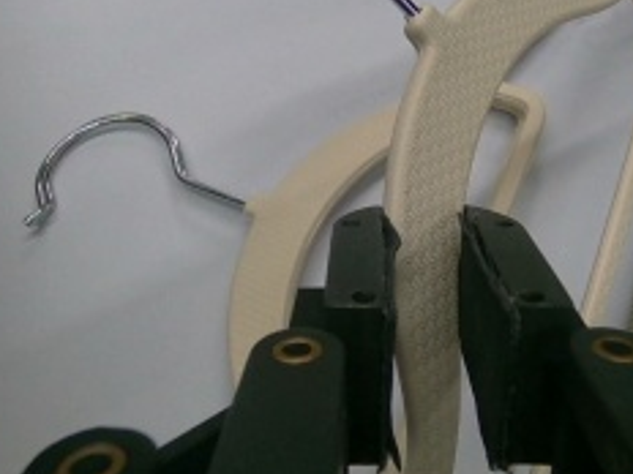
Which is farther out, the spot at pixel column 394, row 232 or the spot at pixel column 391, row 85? spot at pixel column 391, row 85
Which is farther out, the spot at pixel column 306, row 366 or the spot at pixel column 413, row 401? spot at pixel column 413, row 401
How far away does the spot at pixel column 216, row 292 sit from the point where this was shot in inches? 7.3
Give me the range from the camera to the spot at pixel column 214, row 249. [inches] 7.6
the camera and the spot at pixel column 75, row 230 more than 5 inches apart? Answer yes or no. yes
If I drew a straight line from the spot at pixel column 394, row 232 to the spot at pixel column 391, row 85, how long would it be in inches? 5.4
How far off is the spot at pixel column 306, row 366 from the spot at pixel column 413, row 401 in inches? 1.2
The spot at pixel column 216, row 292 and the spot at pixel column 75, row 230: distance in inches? 2.2
